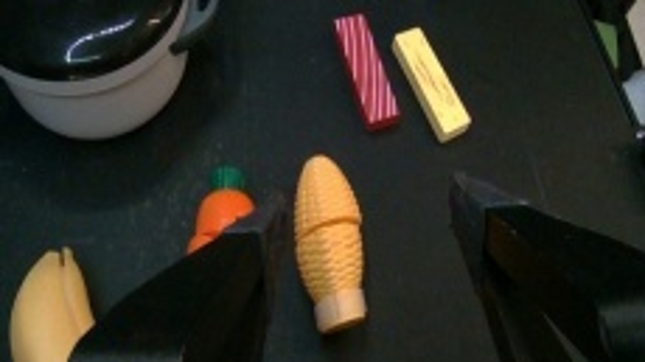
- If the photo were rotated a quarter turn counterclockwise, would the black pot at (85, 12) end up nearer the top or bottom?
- bottom
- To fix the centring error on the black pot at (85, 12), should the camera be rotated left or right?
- left
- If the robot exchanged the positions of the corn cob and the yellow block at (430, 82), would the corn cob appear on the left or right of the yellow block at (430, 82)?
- right
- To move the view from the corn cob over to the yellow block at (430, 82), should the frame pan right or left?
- right
